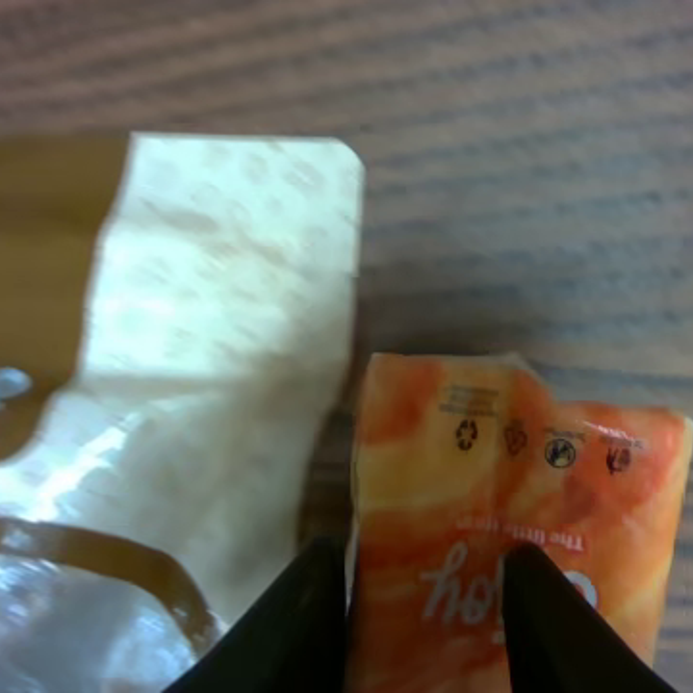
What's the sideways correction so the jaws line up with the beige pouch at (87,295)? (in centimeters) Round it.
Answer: left: 6 cm
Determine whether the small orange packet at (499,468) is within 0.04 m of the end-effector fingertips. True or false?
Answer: true
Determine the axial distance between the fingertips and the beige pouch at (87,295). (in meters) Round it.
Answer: 0.03 m
